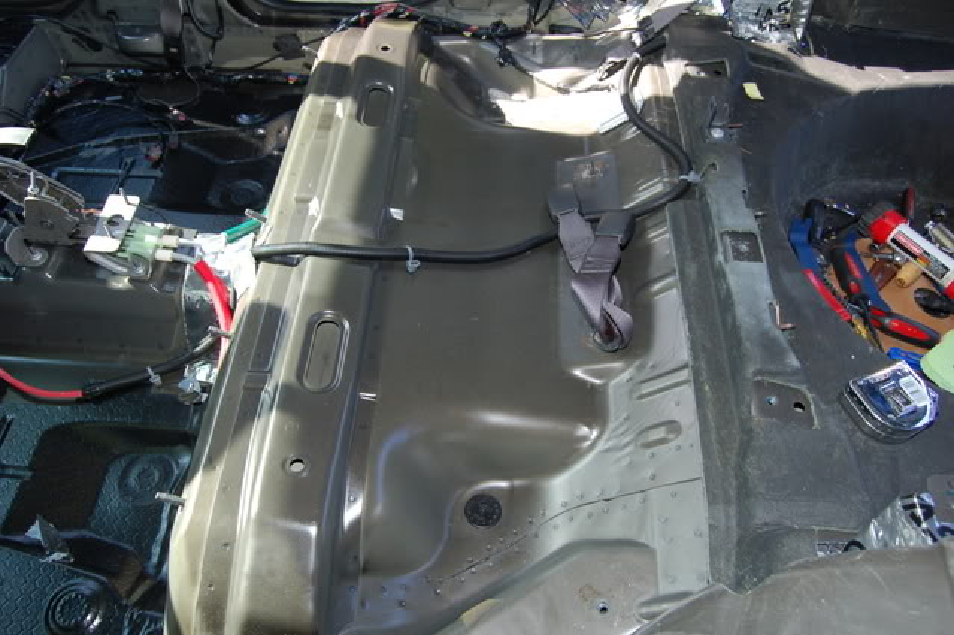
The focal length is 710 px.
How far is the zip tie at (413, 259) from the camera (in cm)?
116.7
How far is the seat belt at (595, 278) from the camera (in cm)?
115.1
